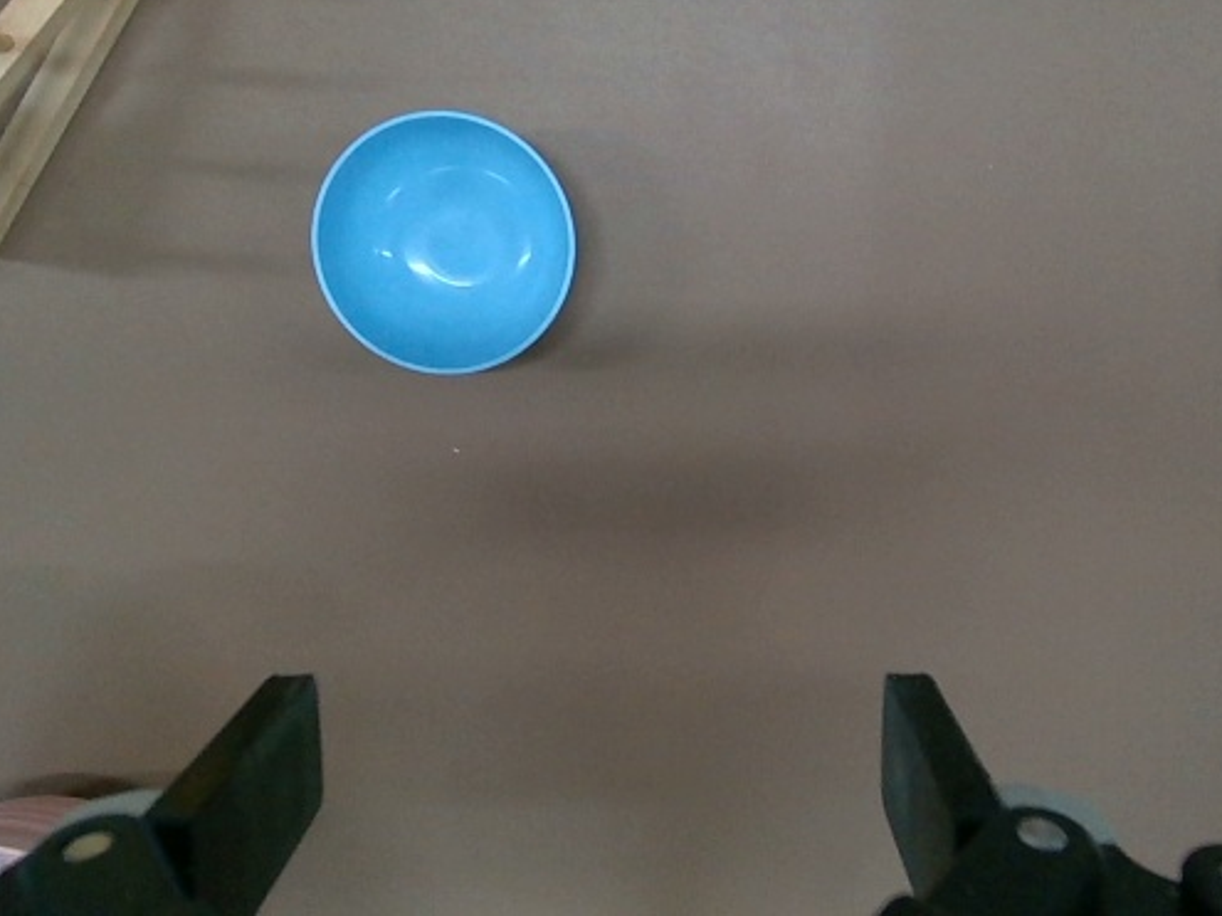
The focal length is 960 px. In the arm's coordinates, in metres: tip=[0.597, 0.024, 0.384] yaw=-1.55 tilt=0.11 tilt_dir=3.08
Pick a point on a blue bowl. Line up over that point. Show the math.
Blue bowl: pixel (440, 225)
Spot straight below the gripper: (652, 308)
Offset right in the picture ~ -0.115 m
Offset up in the picture ~ 0.050 m
Picture right, in the arm's axes = (cos(yaw), sin(yaw)) = (cos(-1.55), sin(-1.55)) = (0.021, -1.000)
Picture up, in the arm's axes = (-sin(yaw), cos(yaw)) = (1.000, 0.021)
Move = offset right * picture right + offset up * picture up = -0.115 * (0.021, -1.000) + 0.050 * (1.000, 0.021) = (0.048, 0.116) m
Goal = tip + move = (0.597, 0.024) + (0.048, 0.116) = (0.645, 0.140) m
Distance to move = sqrt(0.048**2 + 0.116**2) = 0.126 m
Lined up to begin with (within 0.02 m)? 0.126 >= 0.02, so no
